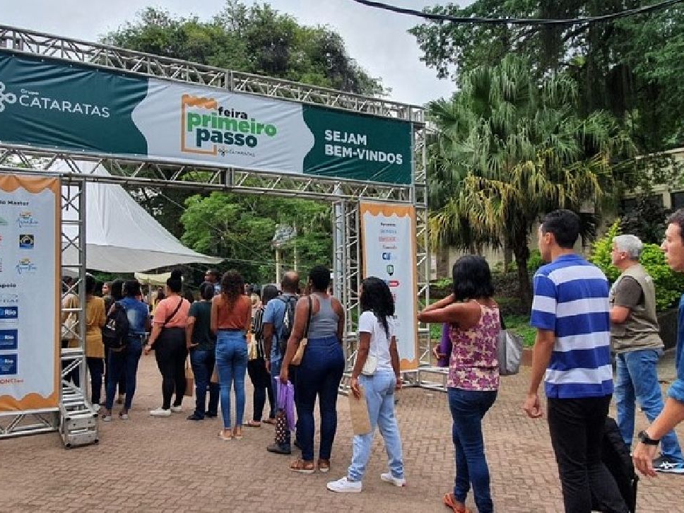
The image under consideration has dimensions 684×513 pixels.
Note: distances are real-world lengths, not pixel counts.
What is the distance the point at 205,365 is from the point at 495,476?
3.59 meters

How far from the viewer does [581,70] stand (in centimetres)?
1732

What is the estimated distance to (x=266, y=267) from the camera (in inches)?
936

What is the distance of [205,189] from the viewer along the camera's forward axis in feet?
26.1

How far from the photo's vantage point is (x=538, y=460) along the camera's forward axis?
5836 millimetres

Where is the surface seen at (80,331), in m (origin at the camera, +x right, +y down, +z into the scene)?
(-3.01, 0.86, 6.99)

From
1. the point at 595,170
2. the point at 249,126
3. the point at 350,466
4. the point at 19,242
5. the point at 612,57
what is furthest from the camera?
the point at 612,57

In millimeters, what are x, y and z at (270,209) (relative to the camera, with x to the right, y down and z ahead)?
(-2441, -1613, 20903)

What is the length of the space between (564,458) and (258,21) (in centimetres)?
2621

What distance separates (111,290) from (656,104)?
15414mm

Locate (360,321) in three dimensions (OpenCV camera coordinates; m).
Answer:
(0.15, 0.51, 4.77)

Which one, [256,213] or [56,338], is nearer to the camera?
[56,338]

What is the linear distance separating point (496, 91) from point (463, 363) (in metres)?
11.1

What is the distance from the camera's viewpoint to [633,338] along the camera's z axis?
16.6ft

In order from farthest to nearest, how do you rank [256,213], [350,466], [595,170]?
[256,213] → [595,170] → [350,466]

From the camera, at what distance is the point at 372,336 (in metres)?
4.68

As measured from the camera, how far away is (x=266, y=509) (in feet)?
14.7

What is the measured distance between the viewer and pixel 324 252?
2125cm

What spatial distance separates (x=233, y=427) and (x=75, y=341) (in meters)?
2.55

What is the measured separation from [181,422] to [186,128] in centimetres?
367

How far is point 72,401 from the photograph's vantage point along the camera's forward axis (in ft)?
22.6

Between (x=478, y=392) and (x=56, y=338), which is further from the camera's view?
(x=56, y=338)
